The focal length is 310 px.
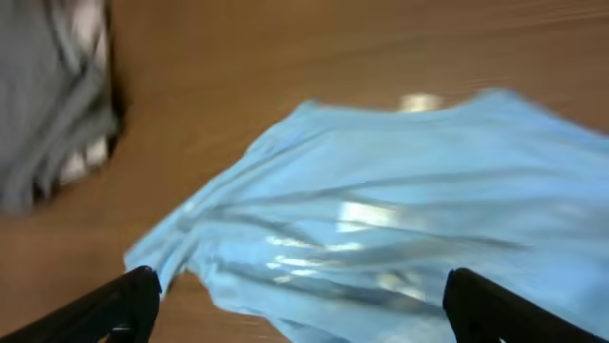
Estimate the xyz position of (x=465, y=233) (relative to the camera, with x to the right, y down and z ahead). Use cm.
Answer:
(16.9, 6.6, 31.7)

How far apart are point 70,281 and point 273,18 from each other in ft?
1.564

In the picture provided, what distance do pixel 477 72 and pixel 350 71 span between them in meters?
0.142

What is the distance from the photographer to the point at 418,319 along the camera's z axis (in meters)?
0.312

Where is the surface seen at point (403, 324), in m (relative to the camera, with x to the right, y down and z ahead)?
(0.105, 0.159, 0.316)

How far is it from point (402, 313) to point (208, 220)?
25.3 cm

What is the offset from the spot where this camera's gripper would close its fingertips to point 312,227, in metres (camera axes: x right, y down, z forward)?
(0.013, 0.032, 0.266)

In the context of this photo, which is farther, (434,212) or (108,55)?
(108,55)

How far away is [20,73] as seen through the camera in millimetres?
451

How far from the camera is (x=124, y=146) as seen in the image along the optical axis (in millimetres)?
462

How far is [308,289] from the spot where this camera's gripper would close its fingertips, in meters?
0.273

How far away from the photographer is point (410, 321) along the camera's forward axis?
31.4cm

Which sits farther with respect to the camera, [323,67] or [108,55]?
[108,55]

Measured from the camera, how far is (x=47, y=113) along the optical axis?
424mm

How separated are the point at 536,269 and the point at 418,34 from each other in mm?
282

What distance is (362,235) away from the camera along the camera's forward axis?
34.4 cm

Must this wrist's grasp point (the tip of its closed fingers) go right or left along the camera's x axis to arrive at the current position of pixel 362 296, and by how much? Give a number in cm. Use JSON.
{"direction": "right", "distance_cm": 6.5}

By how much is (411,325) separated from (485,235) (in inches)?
4.66

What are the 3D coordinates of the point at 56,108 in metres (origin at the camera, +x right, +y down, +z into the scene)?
(-0.342, -0.086, 0.426)

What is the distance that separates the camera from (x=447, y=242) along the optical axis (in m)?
0.320

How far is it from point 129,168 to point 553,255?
0.525m

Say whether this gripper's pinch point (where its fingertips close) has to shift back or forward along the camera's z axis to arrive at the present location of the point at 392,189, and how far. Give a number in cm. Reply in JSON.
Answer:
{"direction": "forward", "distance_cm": 25.0}

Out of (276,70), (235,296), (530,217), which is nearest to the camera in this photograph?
(530,217)

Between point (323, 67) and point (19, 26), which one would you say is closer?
point (323, 67)

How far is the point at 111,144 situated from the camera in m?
0.469

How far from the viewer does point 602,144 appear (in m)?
0.299

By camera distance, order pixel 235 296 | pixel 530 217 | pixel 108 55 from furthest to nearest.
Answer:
pixel 108 55, pixel 235 296, pixel 530 217
